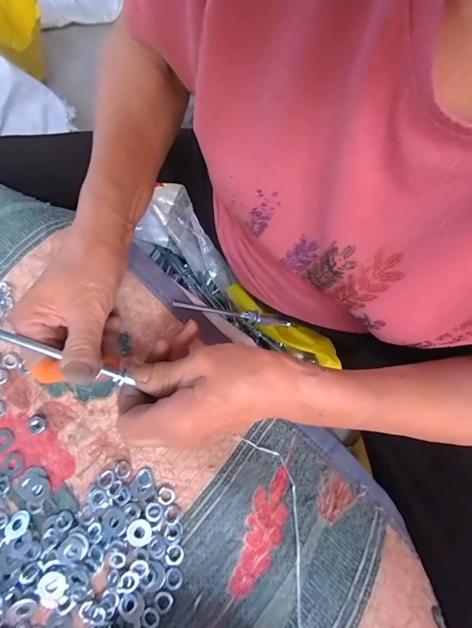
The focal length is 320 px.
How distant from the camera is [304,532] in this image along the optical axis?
255mm

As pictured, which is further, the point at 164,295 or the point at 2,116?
the point at 2,116

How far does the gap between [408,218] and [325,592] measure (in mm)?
265

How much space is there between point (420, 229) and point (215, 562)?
0.273m

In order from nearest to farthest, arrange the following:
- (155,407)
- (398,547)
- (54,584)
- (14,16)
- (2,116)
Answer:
(155,407)
(54,584)
(398,547)
(2,116)
(14,16)

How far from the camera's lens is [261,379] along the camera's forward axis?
20.8 cm

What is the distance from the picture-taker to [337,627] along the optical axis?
22.7 centimetres

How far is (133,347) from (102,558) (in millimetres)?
164

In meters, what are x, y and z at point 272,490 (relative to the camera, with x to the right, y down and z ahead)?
(0.030, 0.145, 0.267)

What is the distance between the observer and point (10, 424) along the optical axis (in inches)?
11.05

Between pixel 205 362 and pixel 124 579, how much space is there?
0.594 feet

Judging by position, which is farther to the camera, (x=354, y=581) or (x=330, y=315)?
(x=330, y=315)

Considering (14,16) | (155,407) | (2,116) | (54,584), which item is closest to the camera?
(155,407)

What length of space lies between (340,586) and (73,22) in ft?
5.423

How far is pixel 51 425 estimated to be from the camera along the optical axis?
0.279m

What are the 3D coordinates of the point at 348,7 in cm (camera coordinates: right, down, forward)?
(5.1, -13.9, 14.8)

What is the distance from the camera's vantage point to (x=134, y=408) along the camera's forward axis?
0.212 metres

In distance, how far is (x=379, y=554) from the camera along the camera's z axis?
0.845 feet

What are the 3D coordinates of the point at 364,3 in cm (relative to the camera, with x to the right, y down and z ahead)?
(5.7, -13.7, 14.3)

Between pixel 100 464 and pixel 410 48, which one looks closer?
pixel 410 48

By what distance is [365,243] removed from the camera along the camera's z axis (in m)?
0.220

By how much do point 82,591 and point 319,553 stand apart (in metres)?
0.178

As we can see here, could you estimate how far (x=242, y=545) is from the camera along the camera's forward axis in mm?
246
